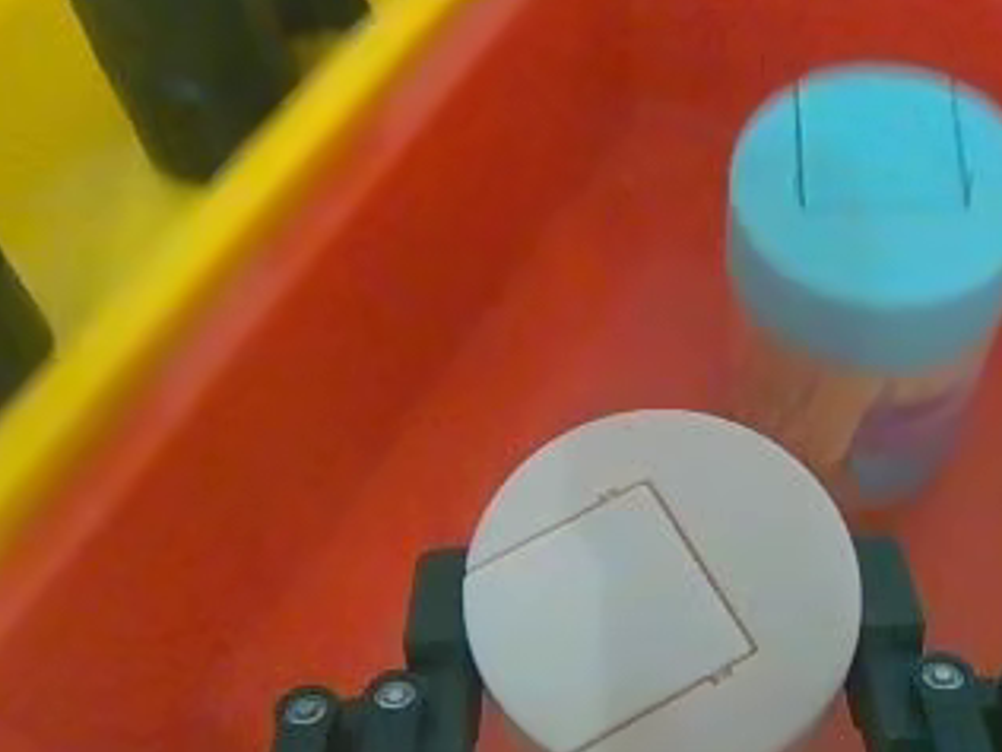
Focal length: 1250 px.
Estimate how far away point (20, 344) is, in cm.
25.4
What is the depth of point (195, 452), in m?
0.210
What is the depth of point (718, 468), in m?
0.158
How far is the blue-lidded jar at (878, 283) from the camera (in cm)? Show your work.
True span ≈ 4.6 cm
Endpoints: (727, 233), (998, 323)
Span in pixels = √((998 - 727)² + (323 - 233)²) = 286 px
Depth = focal length · true span / span in pixels = 1250 · 4.6 / 286 = 20.1 cm
